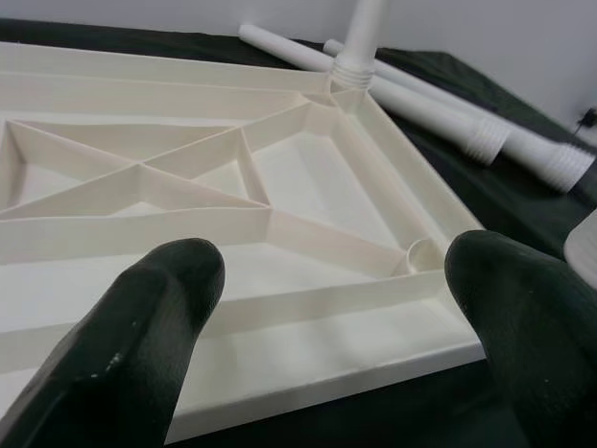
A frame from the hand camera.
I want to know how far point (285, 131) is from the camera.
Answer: Roughly 0.327 m.
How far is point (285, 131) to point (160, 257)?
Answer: Roughly 0.259 m.
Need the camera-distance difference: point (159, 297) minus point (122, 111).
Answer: Roughly -0.224 m.
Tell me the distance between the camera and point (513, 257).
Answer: Roughly 0.078 m.
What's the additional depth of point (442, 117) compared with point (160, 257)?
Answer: Roughly 0.315 m.
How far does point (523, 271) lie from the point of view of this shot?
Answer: Roughly 0.073 m.
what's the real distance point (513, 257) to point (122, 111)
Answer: Roughly 0.289 m.
